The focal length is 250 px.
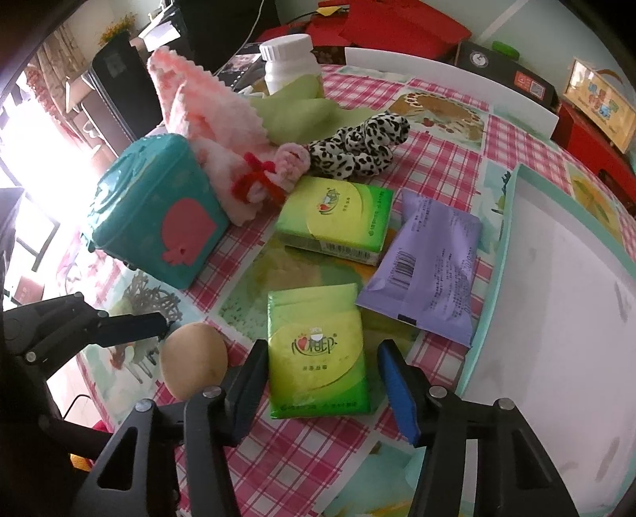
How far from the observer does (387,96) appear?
23.8cm

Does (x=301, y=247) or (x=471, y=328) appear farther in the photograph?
(x=301, y=247)

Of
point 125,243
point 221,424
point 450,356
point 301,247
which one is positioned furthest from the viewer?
point 301,247

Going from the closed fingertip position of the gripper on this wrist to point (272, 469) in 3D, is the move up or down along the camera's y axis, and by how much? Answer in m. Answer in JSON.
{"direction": "down", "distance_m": 0.067}

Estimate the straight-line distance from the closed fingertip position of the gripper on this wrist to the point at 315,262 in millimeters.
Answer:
52

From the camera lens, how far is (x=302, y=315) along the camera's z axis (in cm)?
11.5

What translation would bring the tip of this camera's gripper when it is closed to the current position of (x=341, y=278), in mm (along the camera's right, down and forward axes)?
(10, -37, 15)

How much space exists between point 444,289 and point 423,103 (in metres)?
0.257

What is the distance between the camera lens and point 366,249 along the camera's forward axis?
5.01 inches

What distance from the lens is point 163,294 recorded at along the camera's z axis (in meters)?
0.161

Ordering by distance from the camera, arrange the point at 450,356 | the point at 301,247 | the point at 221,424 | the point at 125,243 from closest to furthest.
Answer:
the point at 221,424 → the point at 125,243 → the point at 450,356 → the point at 301,247

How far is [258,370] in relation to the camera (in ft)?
0.314

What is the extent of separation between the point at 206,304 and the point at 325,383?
9.9cm

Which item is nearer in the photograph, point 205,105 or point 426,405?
point 426,405

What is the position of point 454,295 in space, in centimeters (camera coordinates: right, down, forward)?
(6.8, 0.8, 11.3)

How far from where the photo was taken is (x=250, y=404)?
0.270 feet

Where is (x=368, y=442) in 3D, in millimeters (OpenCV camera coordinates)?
(24, 84, 105)

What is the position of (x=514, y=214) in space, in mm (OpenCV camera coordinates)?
(152, -53, 144)

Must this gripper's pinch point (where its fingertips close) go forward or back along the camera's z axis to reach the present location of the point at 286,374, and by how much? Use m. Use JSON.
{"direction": "back", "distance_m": 0.026}

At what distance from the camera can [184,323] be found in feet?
0.486

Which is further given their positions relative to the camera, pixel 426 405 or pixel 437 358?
pixel 437 358

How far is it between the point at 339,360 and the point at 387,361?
0.022 m

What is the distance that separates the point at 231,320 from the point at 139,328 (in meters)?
0.065

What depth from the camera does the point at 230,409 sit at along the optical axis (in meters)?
0.070

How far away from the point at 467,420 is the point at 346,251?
0.342 ft

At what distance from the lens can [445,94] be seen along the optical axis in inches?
9.22

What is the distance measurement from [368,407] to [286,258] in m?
0.101
